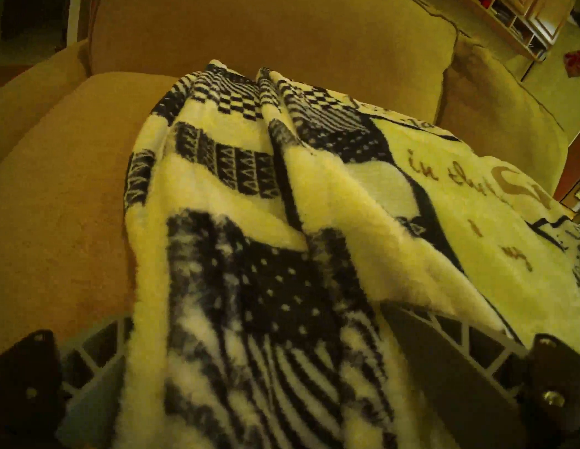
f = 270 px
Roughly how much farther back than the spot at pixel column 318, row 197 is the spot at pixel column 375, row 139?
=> Roughly 9.1 centimetres.
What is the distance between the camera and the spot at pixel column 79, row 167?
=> Roughly 16.0 centimetres.
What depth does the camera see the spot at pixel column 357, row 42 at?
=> Roughly 39.1 centimetres.
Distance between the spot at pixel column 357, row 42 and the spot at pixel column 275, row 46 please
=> Roughly 13.1 centimetres.
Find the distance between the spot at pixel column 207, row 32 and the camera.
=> Roughly 34.3 centimetres.
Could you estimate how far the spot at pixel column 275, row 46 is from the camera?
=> Roughly 36.7 centimetres.
